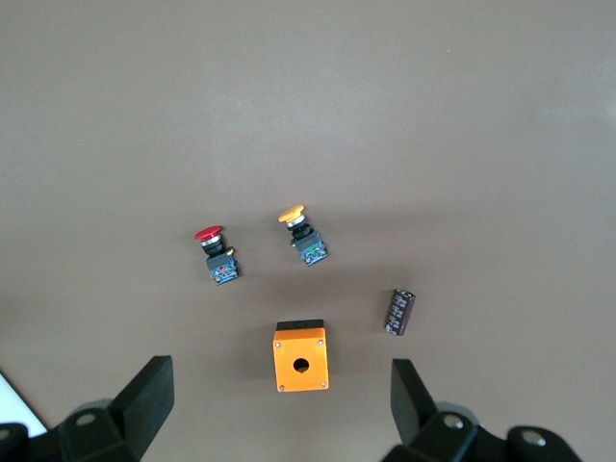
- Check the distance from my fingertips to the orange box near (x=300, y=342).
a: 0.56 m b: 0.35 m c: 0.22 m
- b
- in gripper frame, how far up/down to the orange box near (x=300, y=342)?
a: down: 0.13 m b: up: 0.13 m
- a
